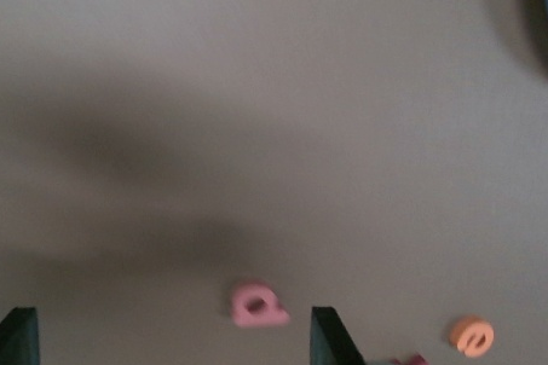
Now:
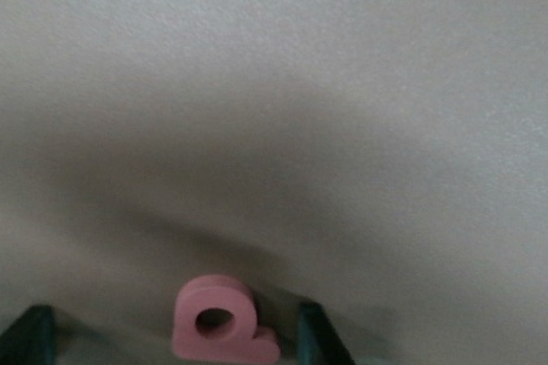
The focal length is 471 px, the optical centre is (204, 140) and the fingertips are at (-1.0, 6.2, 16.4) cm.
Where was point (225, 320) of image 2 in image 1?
[258, 304]
